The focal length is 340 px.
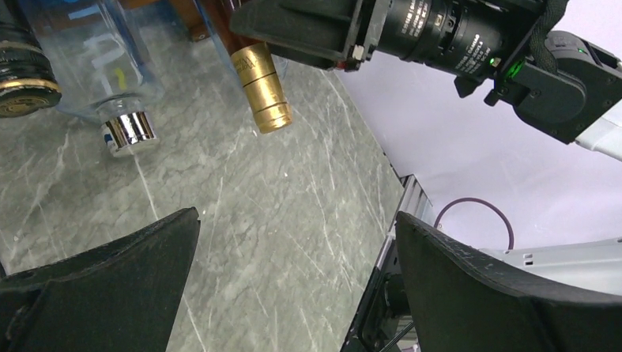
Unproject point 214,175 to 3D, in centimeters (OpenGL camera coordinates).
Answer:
(-10.4, 0.1, -36.9)

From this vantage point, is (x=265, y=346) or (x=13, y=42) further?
(x=265, y=346)

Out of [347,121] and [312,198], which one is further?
[347,121]

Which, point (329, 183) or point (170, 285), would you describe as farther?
point (329, 183)

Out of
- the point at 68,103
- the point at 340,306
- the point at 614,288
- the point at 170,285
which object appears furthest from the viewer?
the point at 340,306

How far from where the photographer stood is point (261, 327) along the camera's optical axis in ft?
1.172

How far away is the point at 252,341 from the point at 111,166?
216 millimetres

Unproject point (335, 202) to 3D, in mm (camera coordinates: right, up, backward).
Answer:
(37, -40, -514)

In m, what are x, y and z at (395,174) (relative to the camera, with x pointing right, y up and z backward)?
(0.171, 0.003, -0.688)

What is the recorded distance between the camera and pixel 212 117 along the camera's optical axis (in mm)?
390

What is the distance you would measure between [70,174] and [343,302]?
1.151 feet

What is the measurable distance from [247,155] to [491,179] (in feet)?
1.651

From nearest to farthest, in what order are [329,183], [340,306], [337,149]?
[340,306] < [329,183] < [337,149]

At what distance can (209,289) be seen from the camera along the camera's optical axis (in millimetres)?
327

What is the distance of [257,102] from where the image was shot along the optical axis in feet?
0.835

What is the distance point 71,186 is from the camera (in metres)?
0.267

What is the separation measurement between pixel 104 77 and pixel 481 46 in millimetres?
262

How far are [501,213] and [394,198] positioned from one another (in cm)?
23.5

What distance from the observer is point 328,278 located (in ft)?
1.494

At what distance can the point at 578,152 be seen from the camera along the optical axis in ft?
1.883

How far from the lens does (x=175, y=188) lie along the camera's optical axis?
1.089 ft

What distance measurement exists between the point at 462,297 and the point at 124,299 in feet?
0.286

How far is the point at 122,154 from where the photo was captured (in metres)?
0.242
